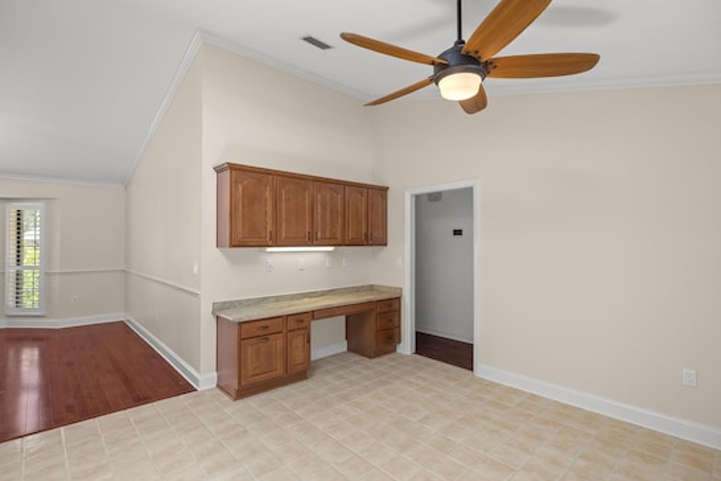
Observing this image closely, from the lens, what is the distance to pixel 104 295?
282 inches

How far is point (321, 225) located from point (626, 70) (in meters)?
3.18

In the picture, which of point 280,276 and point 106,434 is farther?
point 280,276

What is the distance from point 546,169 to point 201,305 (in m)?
3.64

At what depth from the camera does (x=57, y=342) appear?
5671mm

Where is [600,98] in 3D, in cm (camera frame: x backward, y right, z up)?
(-328, 211, 125)

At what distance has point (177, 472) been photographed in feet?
8.22

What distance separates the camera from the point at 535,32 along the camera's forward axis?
8.84 feet

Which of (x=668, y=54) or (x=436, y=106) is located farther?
(x=436, y=106)

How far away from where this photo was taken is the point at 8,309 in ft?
22.0

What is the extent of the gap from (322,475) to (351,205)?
3.01 m

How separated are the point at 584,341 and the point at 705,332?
0.86 m

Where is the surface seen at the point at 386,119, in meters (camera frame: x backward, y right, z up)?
(-5.24, 0.36, 1.67)

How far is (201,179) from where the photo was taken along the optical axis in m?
3.85

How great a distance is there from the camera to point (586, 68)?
6.75 ft

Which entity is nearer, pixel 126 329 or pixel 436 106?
pixel 436 106

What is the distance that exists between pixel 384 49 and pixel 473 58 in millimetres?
487

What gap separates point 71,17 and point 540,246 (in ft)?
15.3

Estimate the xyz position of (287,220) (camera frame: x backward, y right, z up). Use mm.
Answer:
(-4133, -788, 222)

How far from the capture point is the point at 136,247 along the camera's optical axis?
640cm

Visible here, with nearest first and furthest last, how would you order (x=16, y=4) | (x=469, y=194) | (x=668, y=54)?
(x=668, y=54) → (x=16, y=4) → (x=469, y=194)

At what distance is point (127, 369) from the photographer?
4471mm

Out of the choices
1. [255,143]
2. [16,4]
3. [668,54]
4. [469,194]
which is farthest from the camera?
[469,194]
